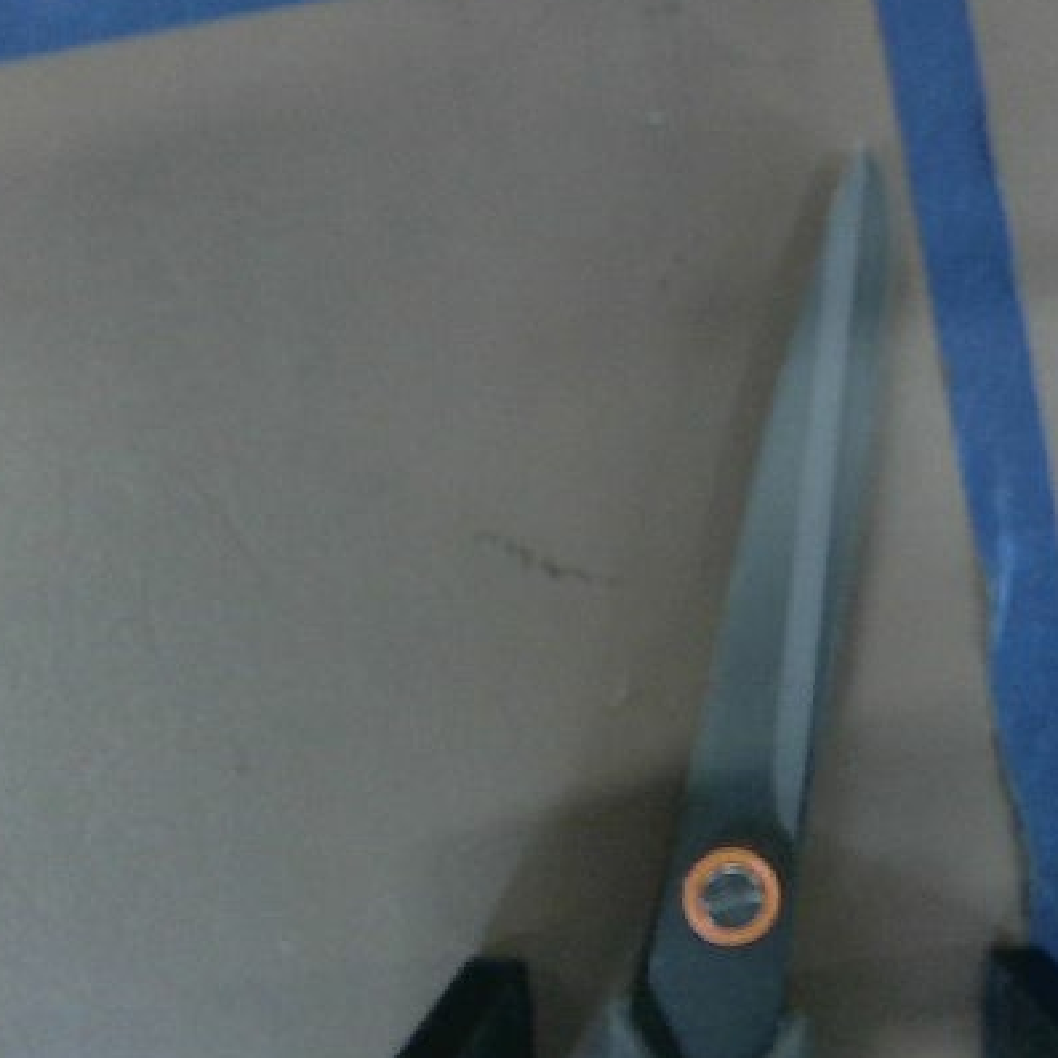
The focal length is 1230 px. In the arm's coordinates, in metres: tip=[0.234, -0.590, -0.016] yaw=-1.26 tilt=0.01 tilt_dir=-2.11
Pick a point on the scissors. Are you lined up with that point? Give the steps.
Scissors: pixel (795, 694)
Going straight down, the gripper lands at: (747, 1004)
Gap right in the image ≈ 0.004 m
Gap up in the image ≈ 0.045 m
Image right, in the arm's axes = (cos(yaw), sin(yaw)) = (cos(-1.26), sin(-1.26)) = (0.306, -0.952)
Image up, in the arm's axes = (-sin(yaw), cos(yaw)) = (0.952, 0.306)
Move = gap right × image right + gap up × image up = 0.004 × (0.306, -0.952) + 0.045 × (0.952, 0.306) = (0.044, 0.010) m
Target = tip + move = (0.234, -0.590) + (0.044, 0.010) = (0.278, -0.580) m
Distance to move = √(0.044² + 0.010²) = 0.045 m
Lined up (within 0.02 m)? 0.045 ≥ 0.02, so no
